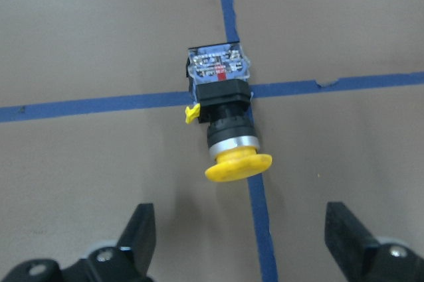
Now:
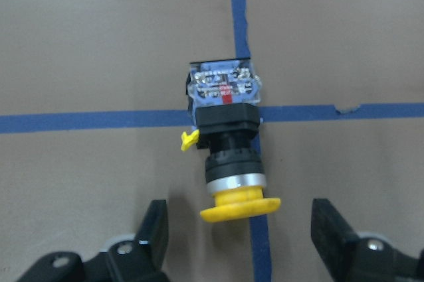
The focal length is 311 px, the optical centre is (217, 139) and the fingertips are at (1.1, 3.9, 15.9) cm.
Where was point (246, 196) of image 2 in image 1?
[242, 154]
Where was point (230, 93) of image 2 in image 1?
[224, 72]
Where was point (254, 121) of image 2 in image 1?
[245, 93]
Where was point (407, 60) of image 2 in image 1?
[377, 38]
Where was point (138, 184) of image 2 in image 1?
[149, 157]
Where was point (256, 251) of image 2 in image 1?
[255, 206]
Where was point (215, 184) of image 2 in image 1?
[216, 146]
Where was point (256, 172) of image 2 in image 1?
[250, 135]
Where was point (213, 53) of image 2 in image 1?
[207, 39]
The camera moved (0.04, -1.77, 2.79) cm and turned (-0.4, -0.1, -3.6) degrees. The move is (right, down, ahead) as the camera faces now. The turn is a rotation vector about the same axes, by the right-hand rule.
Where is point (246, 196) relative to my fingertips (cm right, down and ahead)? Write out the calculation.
Same point in image 1: (242, 154)
Lens distortion: small
Corrected for the turn = (242, 154) rotated by (0.4, 0.1, 3.6) degrees = (242, 153)
Parallax in y = 153 - 196 = -43 px
Pixels from centre = 153 - 139 = 14 px
Depth = (focal length × move down - pixels from centre × move ahead) / parallax = (311 × (-1.77) - 14 × 2.79) / (-43) = (-550.47 - 39.06) / (-43) = -589.53 / (-43) = 13.7 cm
Right of the camera = (x - centre x) × depth / focal length = (246 - 217) × 13.7 / 311 = 1.3 cm
Down from the camera = (y - centre y) × depth / focal length = (196 - 139) × 13.7 / 311 = 2.5 cm
From the fingertips = (right, down, depth) - fingertips = (1.3, 2.5, 13.7) - (1.1, 3.9, 15.9) = (0.2, -1.4, -2.2) cm
Between the fingers? maybe
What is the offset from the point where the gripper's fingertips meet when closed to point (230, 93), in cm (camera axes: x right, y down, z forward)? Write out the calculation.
Same point in image 1: (224, 72)
Lens distortion: small
Corrected for the turn = (224, 72) rotated by (0.4, 0.1, 3.6) degrees = (229, 70)
Parallax in y = 70 - 93 = -23 px
Pixels from centre = 70 - 139 = -69 px
Depth = (focal length × move down - pixels from centre × move ahead) / parallax = (311 × (-1.77) - (-69) × 2.79) / (-23) = (-550.47 - (-192.51)) / (-23) = -357.96 / (-23) = 15.6 cm
Right of the camera = (x - centre x) × depth / focal length = (230 - 217) × 15.6 / 311 = 0.7 cm
Down from the camera = (y - centre y) × depth / focal length = (93 - 139) × 15.6 / 311 = -2.3 cm
From the fingertips = (right, down, depth) - fingertips = (0.7, -2.3, 15.6) - (1.1, 3.9, 15.9) = (-0.4, -6.2, -0.3) cm
Between the fingers? no
